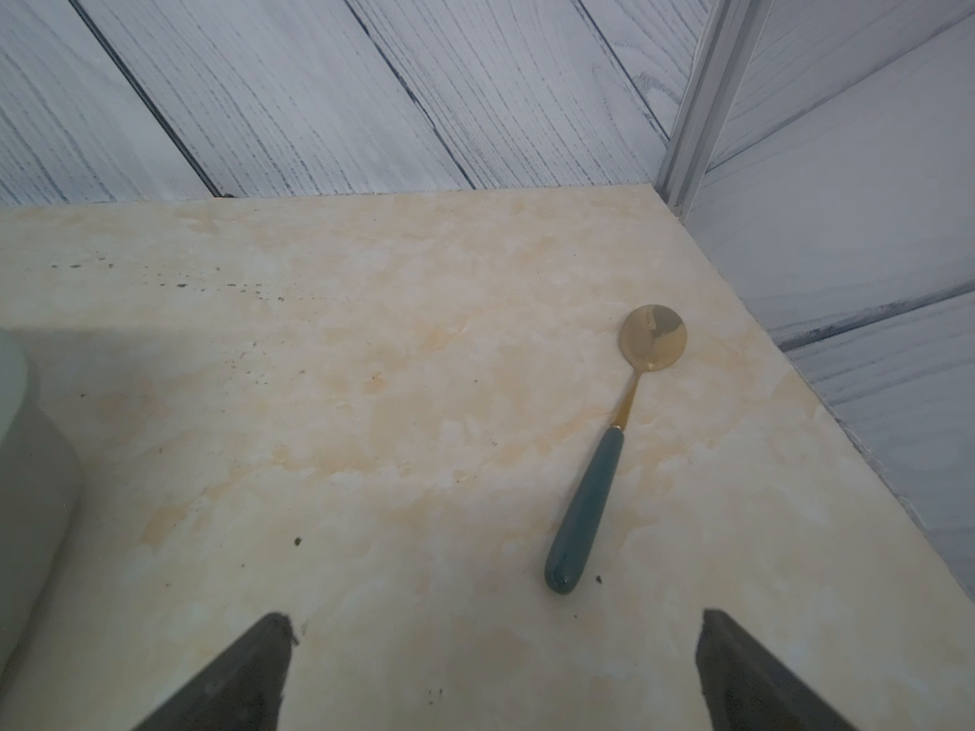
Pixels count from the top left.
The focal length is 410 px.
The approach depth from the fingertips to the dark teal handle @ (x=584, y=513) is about 8 centimeters.
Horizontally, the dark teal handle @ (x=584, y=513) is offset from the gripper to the right.
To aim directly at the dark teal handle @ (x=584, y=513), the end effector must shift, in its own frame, down.
